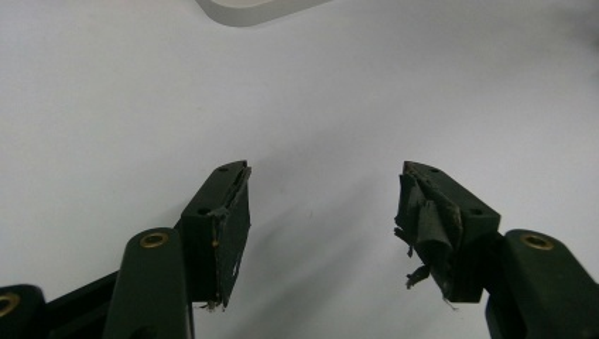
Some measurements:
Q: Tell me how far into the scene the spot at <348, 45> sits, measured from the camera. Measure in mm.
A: 179 mm
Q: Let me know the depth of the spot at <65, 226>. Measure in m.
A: 0.116 m
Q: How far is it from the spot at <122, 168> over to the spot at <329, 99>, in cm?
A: 10.2 cm
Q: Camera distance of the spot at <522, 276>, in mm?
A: 59 mm
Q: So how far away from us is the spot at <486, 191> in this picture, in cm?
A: 14.1 cm
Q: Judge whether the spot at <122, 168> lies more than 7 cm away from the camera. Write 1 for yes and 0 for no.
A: 1
